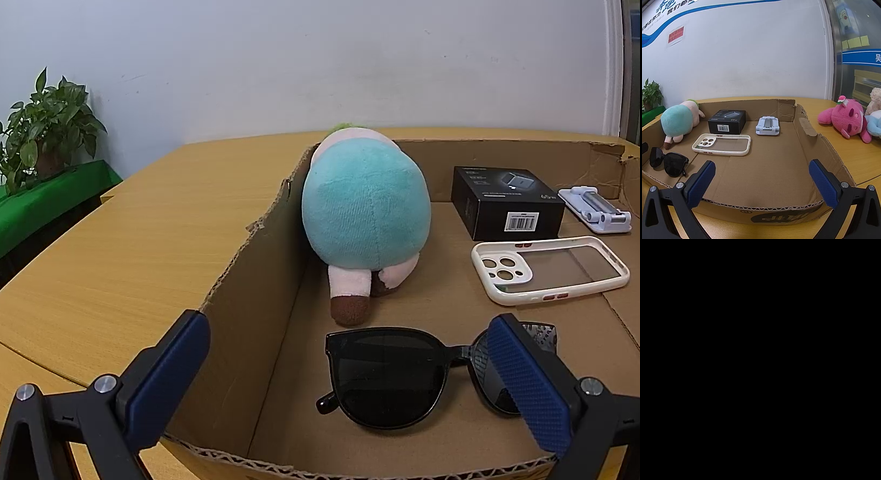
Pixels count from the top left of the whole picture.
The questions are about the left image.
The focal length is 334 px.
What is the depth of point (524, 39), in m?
0.710
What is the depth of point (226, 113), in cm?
84.3
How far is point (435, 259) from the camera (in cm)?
28.3
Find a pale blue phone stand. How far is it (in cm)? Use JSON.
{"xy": [596, 209], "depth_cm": 30.3}
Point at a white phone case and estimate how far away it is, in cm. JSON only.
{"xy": [551, 268], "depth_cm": 25.5}
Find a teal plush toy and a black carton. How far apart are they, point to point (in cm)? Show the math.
Teal plush toy: pixel (364, 213), depth ~ 21.1 cm
Black carton: pixel (504, 200), depth ~ 28.7 cm
Gap across the image ~ 13.7 cm
Depth gap = 28.7 - 21.1 = 7.6 cm
Total distance = sqrt(gap across the image**2 + depth gap**2) = sqrt(13.7**2 + 7.6**2) = 15.7 cm
